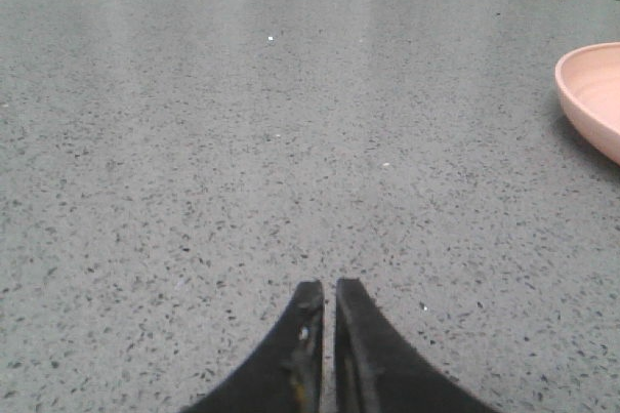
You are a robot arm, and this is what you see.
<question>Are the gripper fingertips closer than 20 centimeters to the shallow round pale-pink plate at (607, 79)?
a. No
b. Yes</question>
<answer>a. No</answer>
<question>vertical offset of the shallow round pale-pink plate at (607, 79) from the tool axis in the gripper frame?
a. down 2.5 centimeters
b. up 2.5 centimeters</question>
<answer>b. up 2.5 centimeters</answer>
